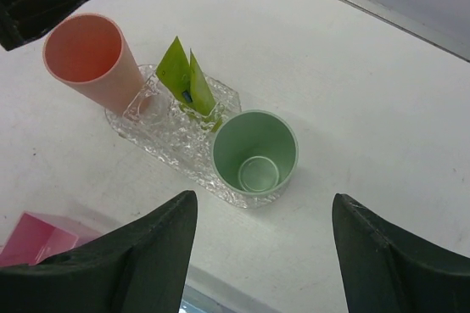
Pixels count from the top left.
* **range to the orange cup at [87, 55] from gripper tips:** 37.7cm
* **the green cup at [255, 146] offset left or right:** left by 1.5cm
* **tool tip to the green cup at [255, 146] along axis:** 20.4cm
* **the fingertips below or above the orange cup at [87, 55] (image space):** below
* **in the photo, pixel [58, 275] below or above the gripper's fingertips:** below
